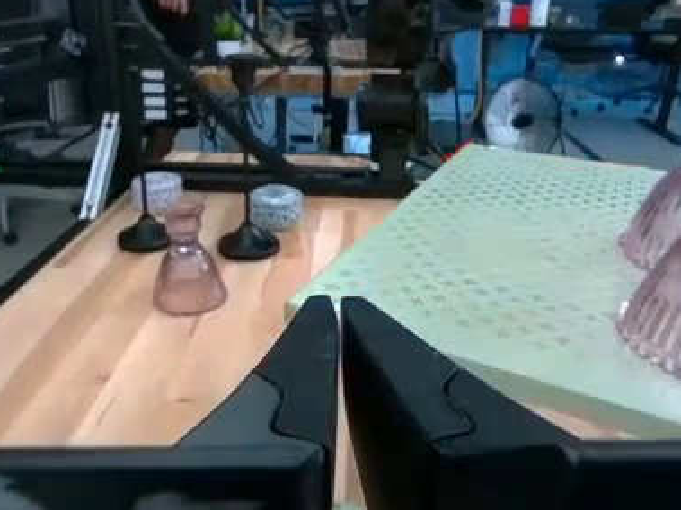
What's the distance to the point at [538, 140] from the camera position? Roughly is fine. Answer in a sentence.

The z-distance from the camera to the point at [538, 140] is 354 centimetres.

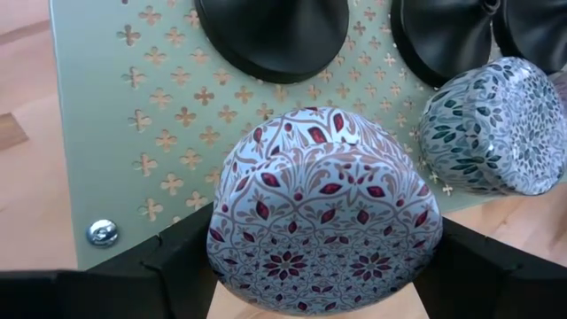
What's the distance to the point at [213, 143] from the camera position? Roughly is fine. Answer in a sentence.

The z-distance from the camera to the point at [213, 143] is 13 centimetres.

